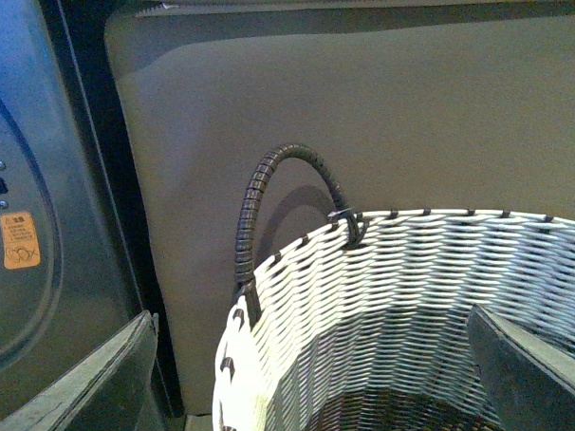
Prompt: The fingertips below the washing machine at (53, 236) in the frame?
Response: yes

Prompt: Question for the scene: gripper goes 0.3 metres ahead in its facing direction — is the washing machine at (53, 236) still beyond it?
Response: no

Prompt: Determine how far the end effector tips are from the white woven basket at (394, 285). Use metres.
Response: 0.316 metres

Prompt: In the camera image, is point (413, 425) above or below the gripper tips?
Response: below

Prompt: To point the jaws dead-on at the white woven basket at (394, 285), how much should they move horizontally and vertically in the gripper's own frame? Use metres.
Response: right: 0.118 metres / down: 0.174 metres

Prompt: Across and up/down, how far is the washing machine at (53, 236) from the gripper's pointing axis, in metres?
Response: left: 0.219 metres / down: 0.115 metres

